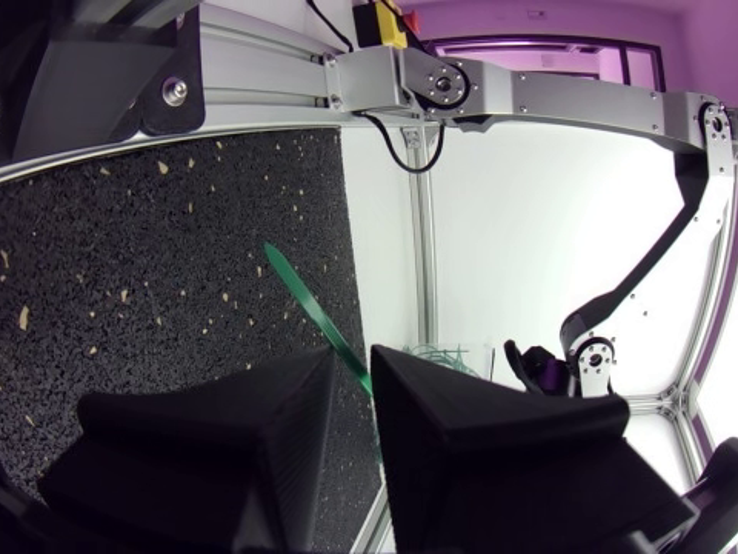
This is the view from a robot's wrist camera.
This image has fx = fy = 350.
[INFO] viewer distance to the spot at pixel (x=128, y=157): 5.3 in
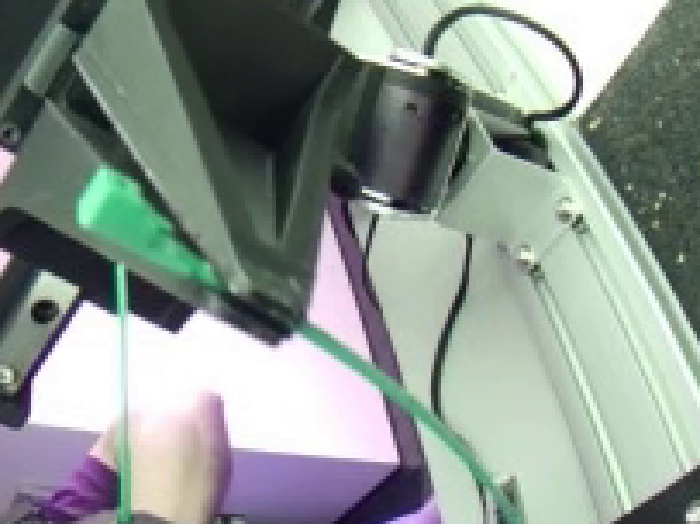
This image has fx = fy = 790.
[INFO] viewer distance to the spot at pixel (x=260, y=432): 59.0 in
